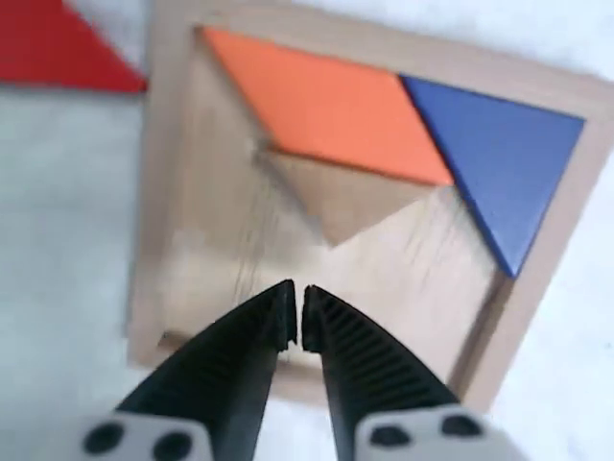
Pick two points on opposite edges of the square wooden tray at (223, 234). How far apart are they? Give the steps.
Actual size ~ 13.1 cm
Edges: (142, 174), (571, 231)
Size in the image = sqrt((571 - 142)**2 + (231 - 174)**2) = 433 px
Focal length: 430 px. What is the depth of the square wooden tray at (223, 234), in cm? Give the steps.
Depth = focal length * actual size / size in the image = 430 * 13.1 / 433 = 13.0 cm
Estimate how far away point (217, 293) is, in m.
0.152
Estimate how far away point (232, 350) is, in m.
0.099
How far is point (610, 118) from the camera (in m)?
0.117
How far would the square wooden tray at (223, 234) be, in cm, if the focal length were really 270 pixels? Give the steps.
Depth = focal length * actual size / size in the image = 270 * 13.1 / 433 = 8.2 cm
